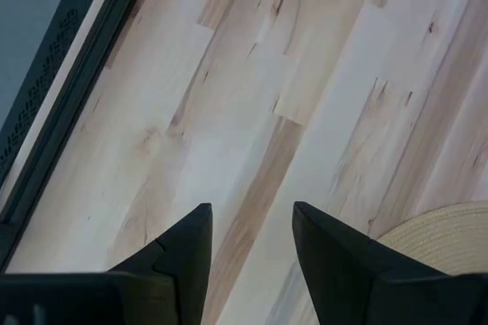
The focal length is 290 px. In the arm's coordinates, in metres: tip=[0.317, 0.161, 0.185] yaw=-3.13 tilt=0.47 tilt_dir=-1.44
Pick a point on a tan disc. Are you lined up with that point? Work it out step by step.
Tan disc: at (456, 236)
Where the gripper would land: (247, 206)
Error right in the picture ≈ 0.205 m
Error up in the picture ≈ -0.030 m
Picture right, in the arm's axes = (cos(yaw), sin(yaw)) = (cos(-3.13), sin(-3.13)) = (-1.000, -0.012)
Picture up, in the arm's axes = (-sin(yaw), cos(yaw)) = (0.012, -1.000)
Move = error right * picture right + error up * picture up = 0.205 * (-1.000, -0.012) + (-0.030) * (0.012, -1.000) = (-0.205, 0.028) m
New position = tip + move = (0.317, 0.161) + (-0.205, 0.028) = (0.112, 0.189) m
Length of the move = sqrt((-0.205)^2 + 0.028^2) = 0.207 m
Lined up (within 0.02 m)? 0.207 >= 0.02, so no
